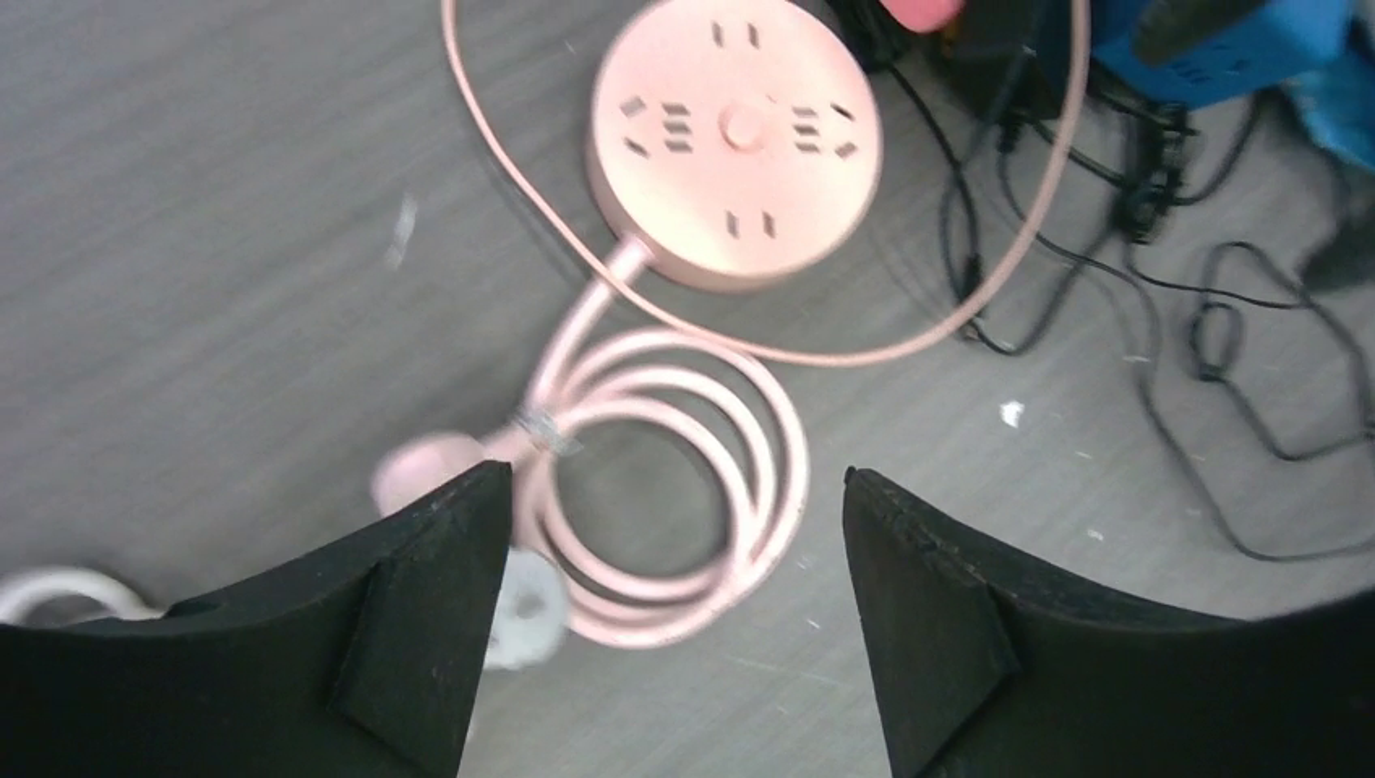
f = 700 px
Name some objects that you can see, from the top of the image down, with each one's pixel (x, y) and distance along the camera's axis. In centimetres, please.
1. black cable: [965, 284]; 28.0 cm
2. black cable: [962, 286]; 28.1 cm
3. white cable: [65, 581]; 21.0 cm
4. coiled pink cable: [612, 607]; 24.0 cm

